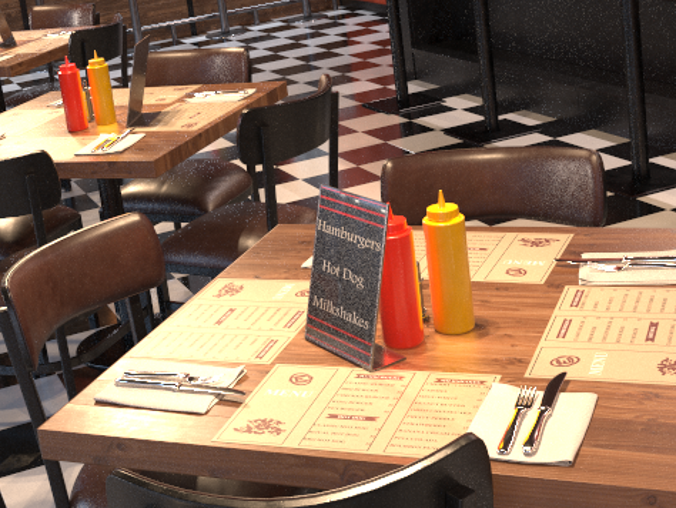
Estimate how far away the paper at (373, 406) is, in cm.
185.3
